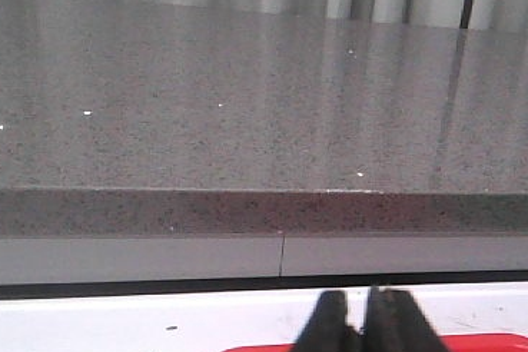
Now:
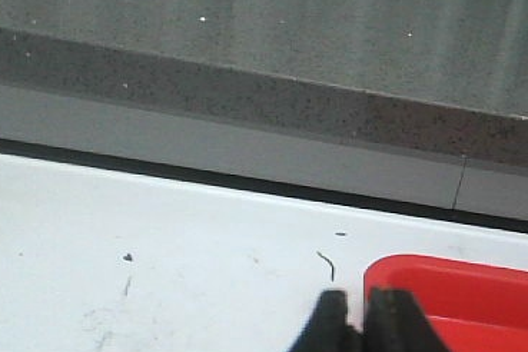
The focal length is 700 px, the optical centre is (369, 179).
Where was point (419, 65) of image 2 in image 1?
[230, 143]
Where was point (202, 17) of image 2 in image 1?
[0, 125]
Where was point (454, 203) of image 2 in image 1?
[280, 271]
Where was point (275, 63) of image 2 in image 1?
[81, 173]
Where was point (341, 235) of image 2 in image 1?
[172, 329]
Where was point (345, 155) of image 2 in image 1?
[167, 248]
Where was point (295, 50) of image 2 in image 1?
[102, 150]
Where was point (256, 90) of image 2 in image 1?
[65, 205]
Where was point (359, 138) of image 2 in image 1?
[178, 231]
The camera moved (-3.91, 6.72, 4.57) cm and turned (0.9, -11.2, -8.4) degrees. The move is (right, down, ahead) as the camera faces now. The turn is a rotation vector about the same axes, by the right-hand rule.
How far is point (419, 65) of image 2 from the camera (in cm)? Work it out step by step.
In image 1: (230, 143)
Lens distortion: small
With the camera's turn undone = (230, 143) rotated by (-0.9, 11.2, 8.4) degrees = (374, 145)
Parallax in y = 145 - 65 = 80 px
Pixels from centre = 145 - 179 = -34 px
Depth = (focal length · move down - pixels from centre · move ahead) / parallax = (700 · 6.72 - (-34) · 4.57) / 80 = (4704 - (-155.38)) / 80 = 4859.38 / 80 = 60.7 cm
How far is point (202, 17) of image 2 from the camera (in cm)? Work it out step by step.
In image 1: (0, 125)
Lens distortion: small
With the camera's turn undone = (0, 125) rotated by (-0.9, 11.2, 8.4) degrees = (170, 100)
Parallax in y = 100 - 17 = 83 px
Pixels from centre = 100 - 179 = -79 px
Depth = (focal length · move down - pixels from centre · move ahead) / parallax = (700 · 6.72 - (-79) · 4.57) / 83 = (4704 - (-361.03)) / 83 = 5065.03 / 83 = 61.0 cm
